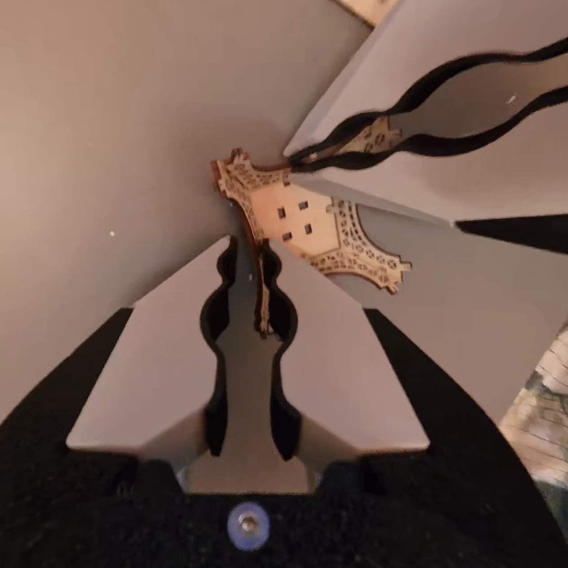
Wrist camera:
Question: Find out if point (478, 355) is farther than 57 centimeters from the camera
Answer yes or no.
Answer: No.

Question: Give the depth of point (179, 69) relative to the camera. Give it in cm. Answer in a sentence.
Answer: Relative to the camera, point (179, 69) sits at a depth of 12.7 centimeters.

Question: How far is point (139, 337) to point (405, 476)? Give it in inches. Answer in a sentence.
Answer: In the real scene, point (139, 337) and point (405, 476) are separated by 2.5 inches, point to point.

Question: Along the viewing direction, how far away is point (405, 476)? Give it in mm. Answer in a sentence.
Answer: In this image, the depth of point (405, 476) is roughly 62 millimeters.

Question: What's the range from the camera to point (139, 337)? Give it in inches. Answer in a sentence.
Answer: In this image, the depth of point (139, 337) is roughly 3.3 inches.

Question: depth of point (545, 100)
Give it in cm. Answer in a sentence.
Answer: In camera coordinates, point (545, 100) has a depth of 8.5 centimeters.

